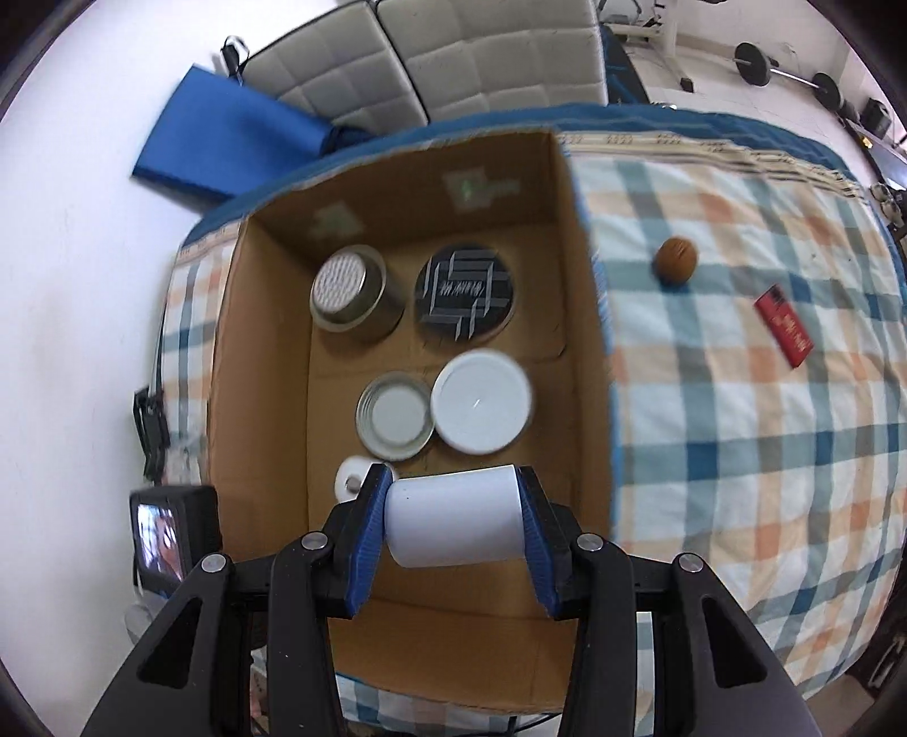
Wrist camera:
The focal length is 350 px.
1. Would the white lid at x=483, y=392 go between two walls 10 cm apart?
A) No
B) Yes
B
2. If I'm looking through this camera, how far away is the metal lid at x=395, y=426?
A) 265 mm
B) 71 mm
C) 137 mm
A
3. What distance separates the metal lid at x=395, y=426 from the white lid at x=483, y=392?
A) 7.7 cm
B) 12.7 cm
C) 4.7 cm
A
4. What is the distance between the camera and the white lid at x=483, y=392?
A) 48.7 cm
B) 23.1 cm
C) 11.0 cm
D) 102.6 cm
B
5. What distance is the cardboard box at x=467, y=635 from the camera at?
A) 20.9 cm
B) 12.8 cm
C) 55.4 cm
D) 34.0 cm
A
